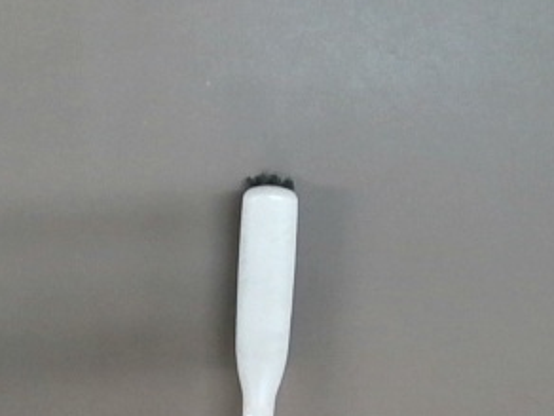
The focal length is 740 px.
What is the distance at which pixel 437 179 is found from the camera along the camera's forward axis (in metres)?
0.556

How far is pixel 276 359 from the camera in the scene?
530 millimetres

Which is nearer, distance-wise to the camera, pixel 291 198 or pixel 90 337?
pixel 291 198

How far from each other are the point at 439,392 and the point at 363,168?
0.618 ft

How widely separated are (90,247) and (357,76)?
0.236 meters

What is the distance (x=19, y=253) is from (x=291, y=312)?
213mm

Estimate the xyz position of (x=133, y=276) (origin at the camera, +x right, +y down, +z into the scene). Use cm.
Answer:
(-11.0, 5.3, 55.8)

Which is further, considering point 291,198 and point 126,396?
point 126,396

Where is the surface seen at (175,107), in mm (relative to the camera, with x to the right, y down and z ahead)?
(-75, -73, 543)

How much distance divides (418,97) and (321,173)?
88 mm

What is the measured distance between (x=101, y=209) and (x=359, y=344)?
22.4 cm

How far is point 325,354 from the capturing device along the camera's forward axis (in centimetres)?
57.2

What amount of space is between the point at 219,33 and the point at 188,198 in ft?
0.396

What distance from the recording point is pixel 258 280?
520 mm

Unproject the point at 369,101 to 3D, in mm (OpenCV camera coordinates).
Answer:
(66, -76, 547)

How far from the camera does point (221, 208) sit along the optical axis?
0.554m

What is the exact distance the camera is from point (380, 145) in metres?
0.551

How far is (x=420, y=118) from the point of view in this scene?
0.550 m

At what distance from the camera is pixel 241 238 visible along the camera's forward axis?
1.727ft

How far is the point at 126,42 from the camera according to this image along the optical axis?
0.536 meters
